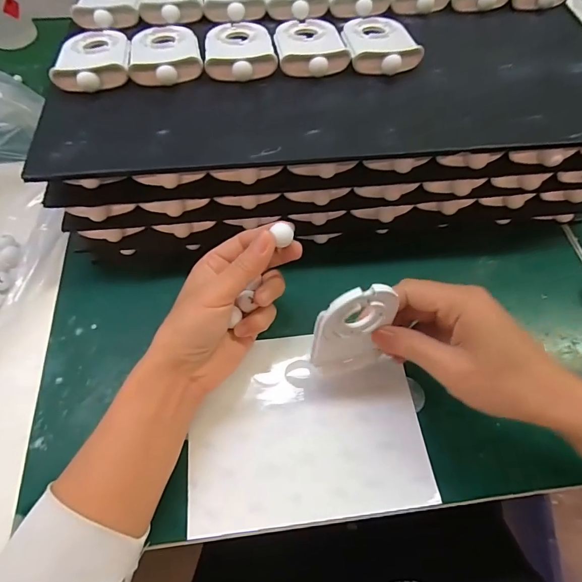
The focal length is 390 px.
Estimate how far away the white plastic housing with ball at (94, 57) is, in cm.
32.9
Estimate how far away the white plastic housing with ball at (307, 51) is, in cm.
33.8
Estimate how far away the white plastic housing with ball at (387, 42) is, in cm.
34.0
